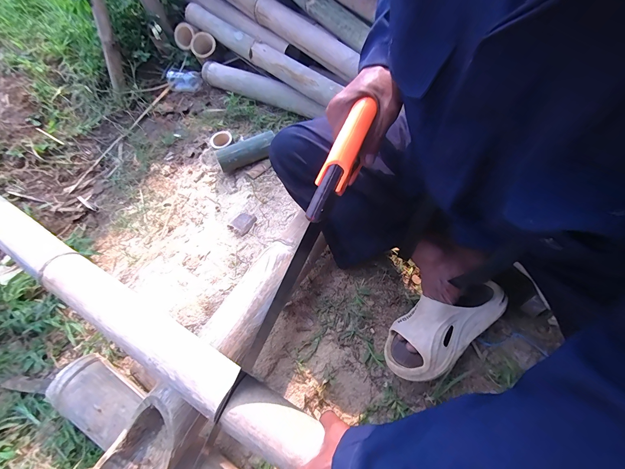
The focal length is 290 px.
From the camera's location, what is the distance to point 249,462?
1.558ft

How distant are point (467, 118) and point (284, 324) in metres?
0.486

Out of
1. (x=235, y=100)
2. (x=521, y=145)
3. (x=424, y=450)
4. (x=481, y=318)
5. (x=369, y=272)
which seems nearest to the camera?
(x=521, y=145)

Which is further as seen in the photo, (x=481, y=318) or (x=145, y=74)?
(x=145, y=74)

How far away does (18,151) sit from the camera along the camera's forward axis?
821 millimetres

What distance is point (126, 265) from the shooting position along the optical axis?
680 mm

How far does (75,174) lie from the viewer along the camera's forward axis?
809 millimetres

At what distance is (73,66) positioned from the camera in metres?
0.899

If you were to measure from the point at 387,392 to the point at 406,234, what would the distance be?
29.1 cm

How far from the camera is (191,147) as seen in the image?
0.839 metres

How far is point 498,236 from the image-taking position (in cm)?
30.9

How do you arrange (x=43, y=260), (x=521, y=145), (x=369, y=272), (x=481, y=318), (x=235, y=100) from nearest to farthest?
1. (x=521, y=145)
2. (x=43, y=260)
3. (x=481, y=318)
4. (x=369, y=272)
5. (x=235, y=100)

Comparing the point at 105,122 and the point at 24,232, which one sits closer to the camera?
the point at 24,232

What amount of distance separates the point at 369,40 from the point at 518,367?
611 millimetres

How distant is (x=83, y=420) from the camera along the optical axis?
445 millimetres

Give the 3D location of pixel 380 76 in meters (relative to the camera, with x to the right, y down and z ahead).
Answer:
(0.076, -0.175, 0.322)

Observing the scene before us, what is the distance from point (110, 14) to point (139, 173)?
1.585ft

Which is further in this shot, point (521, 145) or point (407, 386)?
point (407, 386)

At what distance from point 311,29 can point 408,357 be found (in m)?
0.823

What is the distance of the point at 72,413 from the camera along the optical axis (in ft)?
1.472

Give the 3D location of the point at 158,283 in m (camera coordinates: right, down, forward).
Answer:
(-0.344, 0.110, 0.651)

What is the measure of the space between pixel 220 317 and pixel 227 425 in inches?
6.38

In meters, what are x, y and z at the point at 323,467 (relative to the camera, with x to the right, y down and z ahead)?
(0.011, 0.234, 0.291)
